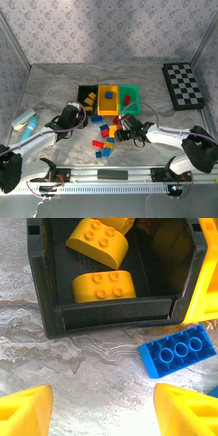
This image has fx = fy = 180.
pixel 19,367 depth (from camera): 15cm
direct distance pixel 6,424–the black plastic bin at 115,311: 11cm
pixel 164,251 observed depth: 16cm
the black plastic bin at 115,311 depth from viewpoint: 14cm
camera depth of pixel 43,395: 8cm
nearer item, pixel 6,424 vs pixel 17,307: Pixel 6,424
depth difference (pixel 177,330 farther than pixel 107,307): 6cm
